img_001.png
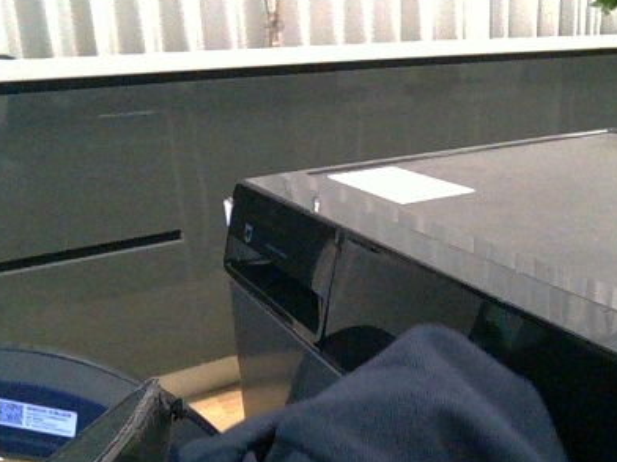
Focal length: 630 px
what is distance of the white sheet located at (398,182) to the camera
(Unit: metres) about 0.571m
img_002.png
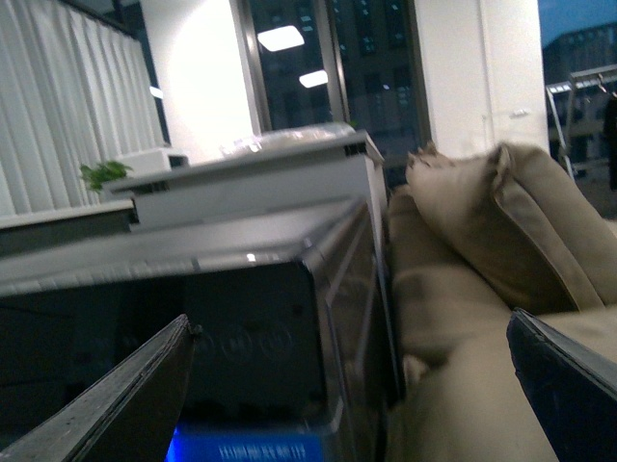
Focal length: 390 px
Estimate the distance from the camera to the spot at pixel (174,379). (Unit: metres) about 0.087m
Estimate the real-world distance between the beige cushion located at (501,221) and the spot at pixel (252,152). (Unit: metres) about 0.532m
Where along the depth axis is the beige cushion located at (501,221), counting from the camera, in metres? about 0.492m
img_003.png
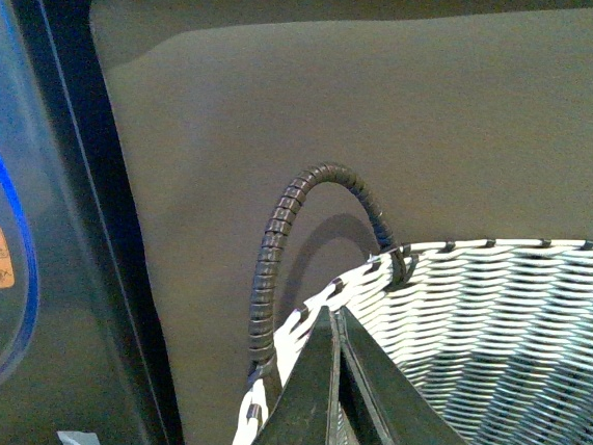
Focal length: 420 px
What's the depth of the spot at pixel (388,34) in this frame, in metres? about 0.251m
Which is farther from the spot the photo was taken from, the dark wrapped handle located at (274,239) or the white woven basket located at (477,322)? the white woven basket
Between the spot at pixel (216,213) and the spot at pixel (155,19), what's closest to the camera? the spot at pixel (155,19)
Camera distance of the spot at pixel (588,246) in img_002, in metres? about 0.472m
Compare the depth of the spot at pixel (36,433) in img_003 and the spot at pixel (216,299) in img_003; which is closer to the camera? the spot at pixel (216,299) in img_003
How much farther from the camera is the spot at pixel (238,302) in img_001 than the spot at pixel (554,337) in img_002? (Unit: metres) 0.522m
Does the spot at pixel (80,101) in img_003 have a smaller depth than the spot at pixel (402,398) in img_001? nope
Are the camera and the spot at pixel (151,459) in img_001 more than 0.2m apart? nope
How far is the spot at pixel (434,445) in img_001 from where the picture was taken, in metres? about 0.209m
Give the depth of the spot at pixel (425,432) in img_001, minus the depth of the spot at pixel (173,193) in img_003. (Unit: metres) -0.100m
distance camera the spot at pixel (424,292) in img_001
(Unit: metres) about 0.344m
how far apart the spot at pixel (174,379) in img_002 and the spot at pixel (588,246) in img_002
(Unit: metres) about 0.540m
